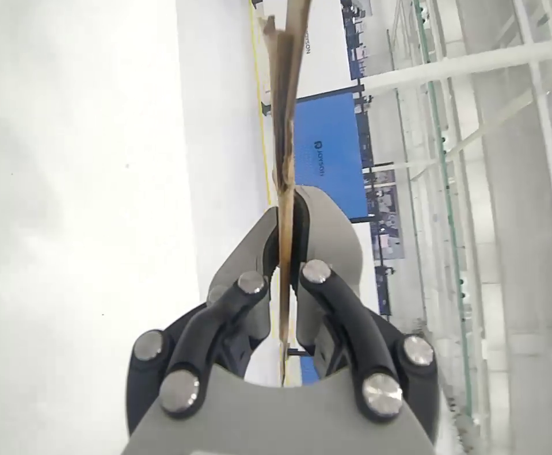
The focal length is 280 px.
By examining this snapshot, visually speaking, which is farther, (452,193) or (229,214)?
(452,193)

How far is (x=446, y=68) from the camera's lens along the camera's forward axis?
316.8cm

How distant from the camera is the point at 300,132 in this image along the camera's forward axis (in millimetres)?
3162

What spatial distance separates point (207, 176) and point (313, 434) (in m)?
2.148

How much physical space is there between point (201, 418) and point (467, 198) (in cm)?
550.8

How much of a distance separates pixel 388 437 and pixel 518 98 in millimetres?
5340

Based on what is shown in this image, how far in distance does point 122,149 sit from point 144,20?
0.299 m

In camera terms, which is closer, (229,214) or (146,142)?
(146,142)

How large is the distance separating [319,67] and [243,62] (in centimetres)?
90.3

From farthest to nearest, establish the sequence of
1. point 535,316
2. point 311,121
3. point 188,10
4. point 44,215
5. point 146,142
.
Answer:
1. point 535,316
2. point 311,121
3. point 188,10
4. point 146,142
5. point 44,215

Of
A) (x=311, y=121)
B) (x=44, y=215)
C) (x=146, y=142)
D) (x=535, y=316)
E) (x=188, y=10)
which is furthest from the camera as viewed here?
(x=535, y=316)

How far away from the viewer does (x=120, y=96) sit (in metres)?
0.469

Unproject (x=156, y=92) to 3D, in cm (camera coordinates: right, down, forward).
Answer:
(-24.8, -29.1, 56.5)

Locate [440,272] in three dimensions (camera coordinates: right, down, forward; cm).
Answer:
(293.0, 75.6, 478.8)

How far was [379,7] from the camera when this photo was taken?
12.053ft

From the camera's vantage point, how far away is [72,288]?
1.249 feet

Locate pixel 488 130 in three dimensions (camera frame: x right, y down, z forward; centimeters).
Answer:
(341.2, -153.6, 409.6)

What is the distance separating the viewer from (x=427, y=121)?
13.895 feet

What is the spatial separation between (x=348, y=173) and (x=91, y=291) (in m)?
2.948

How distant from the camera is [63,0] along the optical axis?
36.0cm

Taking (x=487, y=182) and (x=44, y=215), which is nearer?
(x=44, y=215)

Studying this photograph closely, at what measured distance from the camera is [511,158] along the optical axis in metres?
4.017

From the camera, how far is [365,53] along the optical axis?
3762mm
